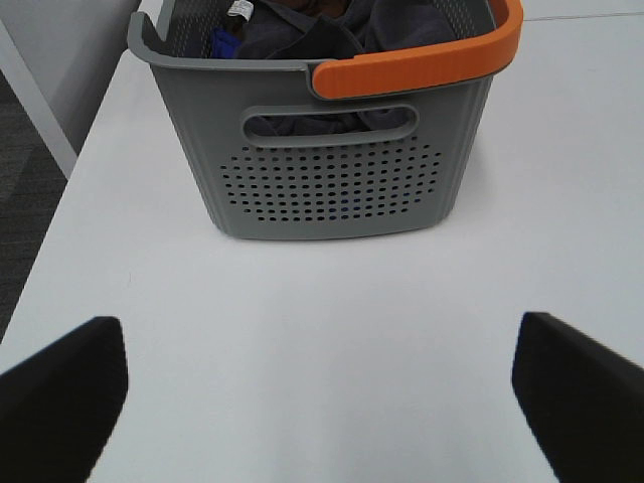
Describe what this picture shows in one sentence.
A grey plastic basket with an orange handle, filled with dark fabric, sits on a plain white surface, with two dark gripper fingertips visible at the left and right edges.
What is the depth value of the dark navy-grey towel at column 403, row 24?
about 51.2 centimetres
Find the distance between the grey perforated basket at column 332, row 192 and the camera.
about 39.7 centimetres
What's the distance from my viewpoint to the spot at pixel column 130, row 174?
about 52.7 centimetres
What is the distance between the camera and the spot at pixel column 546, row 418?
about 10.8 centimetres
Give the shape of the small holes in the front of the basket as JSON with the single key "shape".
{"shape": "rectangular"}
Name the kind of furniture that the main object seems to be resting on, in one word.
Table
